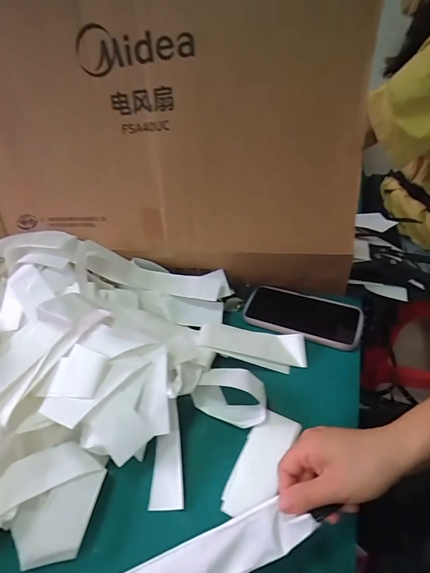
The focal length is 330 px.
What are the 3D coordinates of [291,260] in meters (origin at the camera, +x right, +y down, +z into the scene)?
(0.114, -0.039, 0.489)

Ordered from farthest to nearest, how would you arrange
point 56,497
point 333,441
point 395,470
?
point 56,497 > point 333,441 > point 395,470

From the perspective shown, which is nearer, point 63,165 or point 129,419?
point 129,419

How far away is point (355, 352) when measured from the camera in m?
0.453

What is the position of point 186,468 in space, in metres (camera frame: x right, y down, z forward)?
(-0.032, 0.206, 0.373)

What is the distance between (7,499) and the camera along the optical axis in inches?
13.02

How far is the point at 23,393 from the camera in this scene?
380mm

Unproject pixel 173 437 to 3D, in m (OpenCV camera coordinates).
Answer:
(-0.047, 0.174, 0.380)

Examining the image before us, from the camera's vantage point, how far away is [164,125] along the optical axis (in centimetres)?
45.0

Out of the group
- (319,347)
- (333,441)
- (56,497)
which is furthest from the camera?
(319,347)

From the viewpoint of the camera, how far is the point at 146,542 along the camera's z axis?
325mm

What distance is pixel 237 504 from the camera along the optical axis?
0.331m

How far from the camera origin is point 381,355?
106.4 centimetres

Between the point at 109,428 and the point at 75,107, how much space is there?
43.7 cm

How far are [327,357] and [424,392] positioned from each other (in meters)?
0.922

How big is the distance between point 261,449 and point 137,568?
0.517 ft

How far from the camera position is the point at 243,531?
28.8cm

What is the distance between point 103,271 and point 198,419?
0.275 metres

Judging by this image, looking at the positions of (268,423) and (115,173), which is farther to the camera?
(115,173)

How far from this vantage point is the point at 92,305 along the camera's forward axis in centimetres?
43.8

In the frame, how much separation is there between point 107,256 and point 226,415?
30.6 cm

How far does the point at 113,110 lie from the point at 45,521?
50.1 cm

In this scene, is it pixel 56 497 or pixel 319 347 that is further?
pixel 319 347
